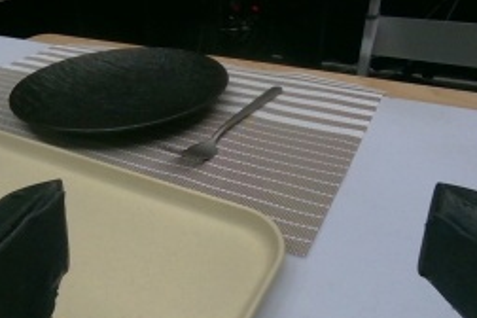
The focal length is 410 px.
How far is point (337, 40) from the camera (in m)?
1.85
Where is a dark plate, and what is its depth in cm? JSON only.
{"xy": [137, 88], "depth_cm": 42.0}
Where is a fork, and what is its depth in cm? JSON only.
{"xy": [203, 150], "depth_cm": 32.7}
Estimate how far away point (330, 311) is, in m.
0.20
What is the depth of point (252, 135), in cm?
34.7
